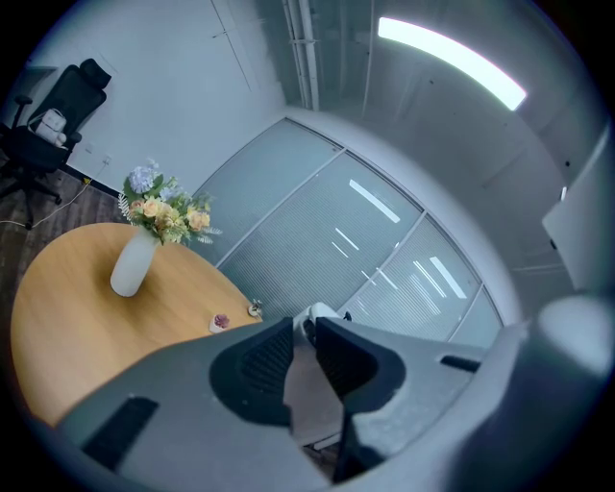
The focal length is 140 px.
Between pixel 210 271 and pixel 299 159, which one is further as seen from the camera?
pixel 299 159

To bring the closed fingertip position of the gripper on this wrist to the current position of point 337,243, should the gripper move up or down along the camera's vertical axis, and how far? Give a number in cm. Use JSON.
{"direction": "up", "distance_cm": 6.9}

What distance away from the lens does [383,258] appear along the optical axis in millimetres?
1178

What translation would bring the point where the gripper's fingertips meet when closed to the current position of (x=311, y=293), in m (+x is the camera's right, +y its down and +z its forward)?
(0.038, 0.353, 1.074)

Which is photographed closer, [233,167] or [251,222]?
[251,222]

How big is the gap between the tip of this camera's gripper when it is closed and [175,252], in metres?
0.804

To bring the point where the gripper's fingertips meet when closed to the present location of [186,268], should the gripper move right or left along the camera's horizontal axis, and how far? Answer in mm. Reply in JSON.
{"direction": "left", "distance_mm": 583}

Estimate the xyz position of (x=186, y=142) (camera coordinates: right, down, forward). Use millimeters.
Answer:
(-1312, -1132, 1117)

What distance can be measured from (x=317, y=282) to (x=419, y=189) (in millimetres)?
1436

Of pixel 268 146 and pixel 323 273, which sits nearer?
pixel 323 273

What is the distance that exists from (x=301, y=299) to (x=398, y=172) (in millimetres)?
1637

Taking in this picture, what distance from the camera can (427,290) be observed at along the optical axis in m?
1.061

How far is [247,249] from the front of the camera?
1320 mm

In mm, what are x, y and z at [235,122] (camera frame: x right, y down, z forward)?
(-861, -1506, 1350)

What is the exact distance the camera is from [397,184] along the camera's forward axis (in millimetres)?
1275

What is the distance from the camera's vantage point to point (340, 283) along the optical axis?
1.177 m

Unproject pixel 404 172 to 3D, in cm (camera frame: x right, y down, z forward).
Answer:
(107.3, -80.4, 131.8)

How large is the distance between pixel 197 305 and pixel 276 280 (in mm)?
779

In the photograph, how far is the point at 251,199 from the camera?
4.689 ft

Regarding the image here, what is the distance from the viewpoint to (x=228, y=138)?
143.1 cm

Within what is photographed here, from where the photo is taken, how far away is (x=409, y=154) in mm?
1354

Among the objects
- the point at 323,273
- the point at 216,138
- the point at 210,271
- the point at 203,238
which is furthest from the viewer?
the point at 216,138

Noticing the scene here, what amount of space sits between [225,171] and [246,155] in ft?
1.100

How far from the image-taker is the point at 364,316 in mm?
1086

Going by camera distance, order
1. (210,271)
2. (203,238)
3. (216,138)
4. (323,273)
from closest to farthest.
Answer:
(203,238), (210,271), (323,273), (216,138)

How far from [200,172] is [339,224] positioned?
1.779 m

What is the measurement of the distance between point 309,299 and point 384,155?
173.7 centimetres
